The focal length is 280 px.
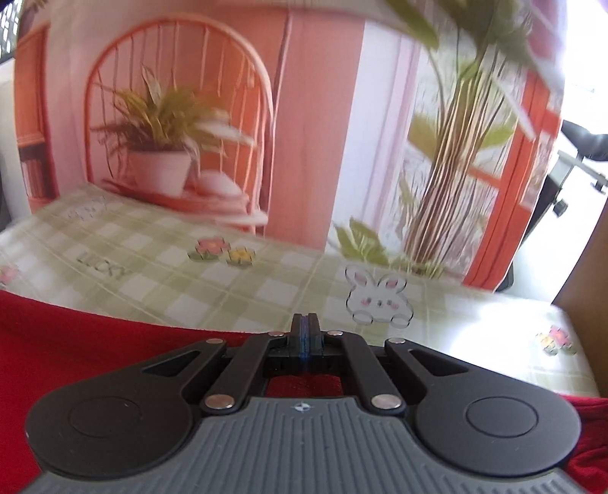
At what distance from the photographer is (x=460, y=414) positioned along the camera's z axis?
4.8cm

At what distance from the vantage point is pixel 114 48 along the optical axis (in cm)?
30.7

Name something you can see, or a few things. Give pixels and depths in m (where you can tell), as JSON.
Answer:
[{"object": "table", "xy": [266, 281], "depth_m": 0.280}, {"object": "red pants", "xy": [95, 342]}, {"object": "checked tablecloth", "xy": [213, 300], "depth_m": 0.247}]

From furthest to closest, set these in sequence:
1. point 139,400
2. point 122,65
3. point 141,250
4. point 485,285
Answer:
point 485,285 → point 122,65 → point 141,250 → point 139,400

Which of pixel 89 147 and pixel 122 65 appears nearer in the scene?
pixel 122 65

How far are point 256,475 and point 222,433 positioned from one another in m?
0.013

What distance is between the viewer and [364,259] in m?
0.488

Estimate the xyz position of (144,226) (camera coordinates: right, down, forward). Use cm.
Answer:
(-21.2, -4.0, 33.4)

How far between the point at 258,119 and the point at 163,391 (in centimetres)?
40.0

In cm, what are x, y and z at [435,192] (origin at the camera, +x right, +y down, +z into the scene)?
(20.6, -10.1, 40.7)

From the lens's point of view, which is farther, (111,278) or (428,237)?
(428,237)

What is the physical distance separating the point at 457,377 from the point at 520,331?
0.284 metres

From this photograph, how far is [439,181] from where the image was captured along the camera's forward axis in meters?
0.396

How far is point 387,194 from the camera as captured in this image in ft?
1.392

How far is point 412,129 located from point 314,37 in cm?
19.3

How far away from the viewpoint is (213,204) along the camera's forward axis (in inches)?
18.14

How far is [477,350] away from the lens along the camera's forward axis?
0.739 ft

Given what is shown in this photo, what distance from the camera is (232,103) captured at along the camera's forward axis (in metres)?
0.367
